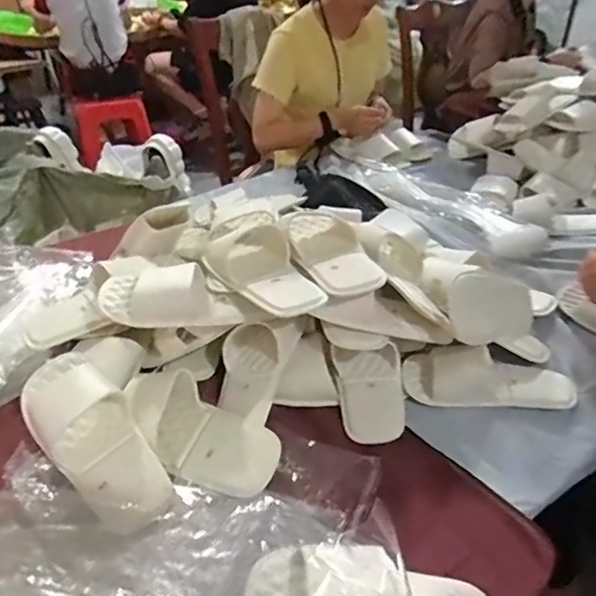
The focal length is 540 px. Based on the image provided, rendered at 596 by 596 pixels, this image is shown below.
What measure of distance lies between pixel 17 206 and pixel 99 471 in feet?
3.30

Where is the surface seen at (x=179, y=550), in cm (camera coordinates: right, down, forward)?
(-11.7, 24.9, 53.2)

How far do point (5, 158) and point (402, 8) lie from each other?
5.041ft

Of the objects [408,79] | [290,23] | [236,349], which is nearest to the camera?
[236,349]

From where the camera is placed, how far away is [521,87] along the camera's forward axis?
1.35m

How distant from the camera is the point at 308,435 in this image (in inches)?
26.30

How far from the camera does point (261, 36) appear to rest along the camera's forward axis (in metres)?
1.54

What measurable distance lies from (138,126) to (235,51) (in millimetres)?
888

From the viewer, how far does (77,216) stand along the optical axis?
55.34 inches

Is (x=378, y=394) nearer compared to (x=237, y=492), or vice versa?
(x=237, y=492)

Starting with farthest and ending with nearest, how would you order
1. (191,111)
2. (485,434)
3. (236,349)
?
(191,111) → (236,349) → (485,434)

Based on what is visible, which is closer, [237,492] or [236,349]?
[237,492]

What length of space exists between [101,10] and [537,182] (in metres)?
1.69

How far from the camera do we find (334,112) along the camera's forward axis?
128.9cm

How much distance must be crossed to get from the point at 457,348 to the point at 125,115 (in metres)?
1.95

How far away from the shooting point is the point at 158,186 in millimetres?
1303

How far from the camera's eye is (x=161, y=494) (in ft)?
1.89

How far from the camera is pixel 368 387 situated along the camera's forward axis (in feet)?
2.32

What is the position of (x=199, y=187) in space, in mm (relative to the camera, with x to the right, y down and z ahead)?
(-411, -460, 2269)

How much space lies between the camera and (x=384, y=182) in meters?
1.17

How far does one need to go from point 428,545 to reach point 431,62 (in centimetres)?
160.2

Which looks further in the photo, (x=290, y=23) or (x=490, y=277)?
(x=290, y=23)

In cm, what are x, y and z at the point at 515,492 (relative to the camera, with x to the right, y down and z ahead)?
(24.5, 22.0, 60.1)
